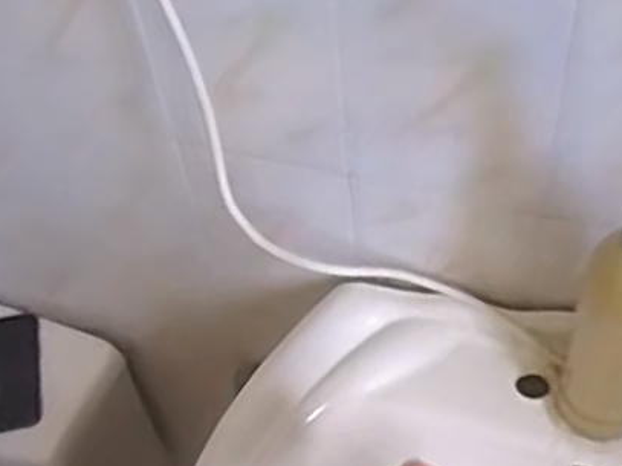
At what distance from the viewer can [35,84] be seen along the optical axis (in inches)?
30.21

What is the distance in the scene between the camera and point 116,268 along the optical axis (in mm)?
964

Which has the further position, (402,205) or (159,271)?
(159,271)

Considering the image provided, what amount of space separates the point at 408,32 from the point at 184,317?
0.493 m

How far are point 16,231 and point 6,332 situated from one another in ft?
0.467

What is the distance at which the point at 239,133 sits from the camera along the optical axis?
720mm

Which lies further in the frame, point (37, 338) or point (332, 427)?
point (37, 338)

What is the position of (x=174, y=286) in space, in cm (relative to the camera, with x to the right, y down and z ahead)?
(-14.2, 5.6, 94.5)

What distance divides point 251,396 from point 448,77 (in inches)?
12.19

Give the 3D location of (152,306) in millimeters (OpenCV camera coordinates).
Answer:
(-173, 80, 988)

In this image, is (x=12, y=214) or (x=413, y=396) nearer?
(x=413, y=396)

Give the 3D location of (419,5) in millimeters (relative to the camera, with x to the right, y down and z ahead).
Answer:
(68, -142, 569)

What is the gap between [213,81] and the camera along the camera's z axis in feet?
2.211

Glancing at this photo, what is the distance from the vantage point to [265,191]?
75.9cm

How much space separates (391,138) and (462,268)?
0.465ft

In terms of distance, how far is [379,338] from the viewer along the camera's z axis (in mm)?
759

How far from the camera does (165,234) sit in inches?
34.82

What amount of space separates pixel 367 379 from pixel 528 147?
0.240 m

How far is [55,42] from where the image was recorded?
704mm

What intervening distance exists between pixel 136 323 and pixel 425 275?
15.32 inches

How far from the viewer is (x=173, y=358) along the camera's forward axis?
3.395 ft
